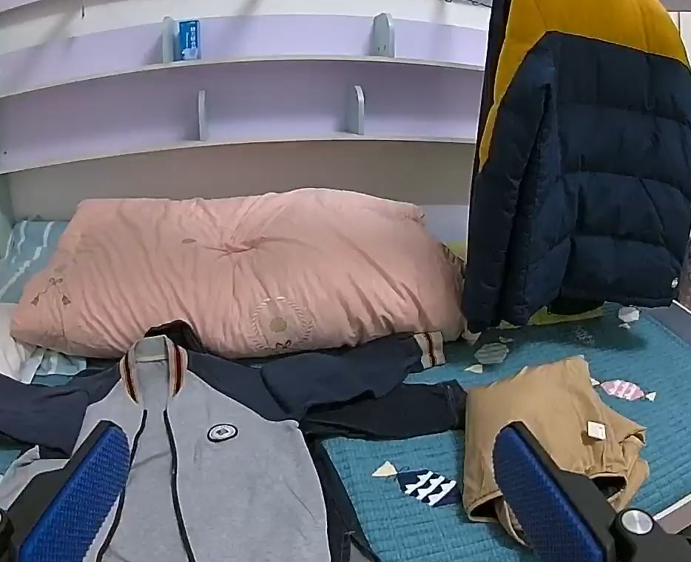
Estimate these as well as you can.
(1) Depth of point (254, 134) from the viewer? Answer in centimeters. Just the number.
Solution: 133.4
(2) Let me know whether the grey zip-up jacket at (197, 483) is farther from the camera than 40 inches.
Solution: no
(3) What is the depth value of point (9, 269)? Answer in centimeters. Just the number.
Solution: 107.6
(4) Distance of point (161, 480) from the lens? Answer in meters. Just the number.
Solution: 0.597
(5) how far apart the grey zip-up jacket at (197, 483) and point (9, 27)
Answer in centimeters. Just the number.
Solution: 149.7
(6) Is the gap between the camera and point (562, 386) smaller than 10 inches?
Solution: no
